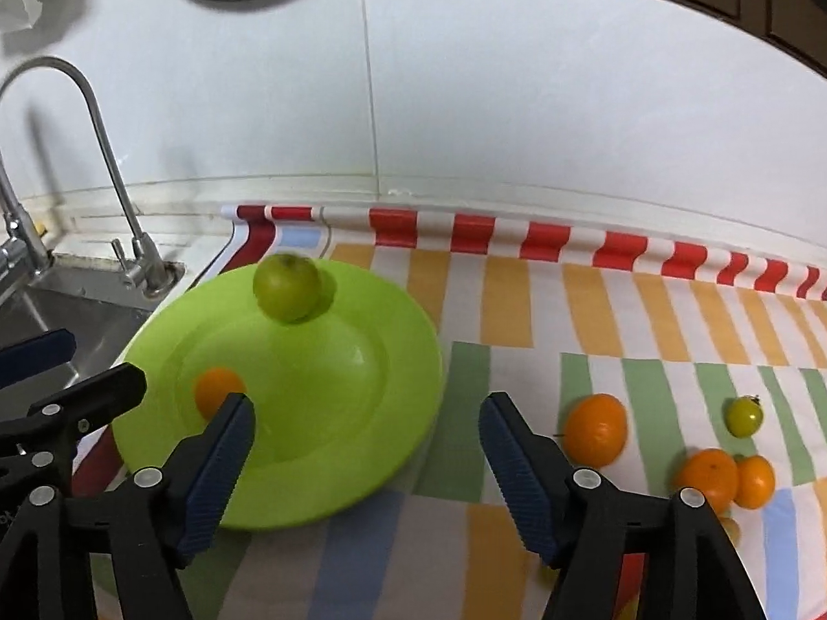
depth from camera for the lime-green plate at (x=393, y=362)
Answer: around 24.7 cm
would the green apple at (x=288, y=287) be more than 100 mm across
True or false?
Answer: false
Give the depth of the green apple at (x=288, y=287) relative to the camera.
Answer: around 27.9 cm
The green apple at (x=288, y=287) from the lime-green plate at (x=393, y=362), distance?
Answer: around 9.1 cm
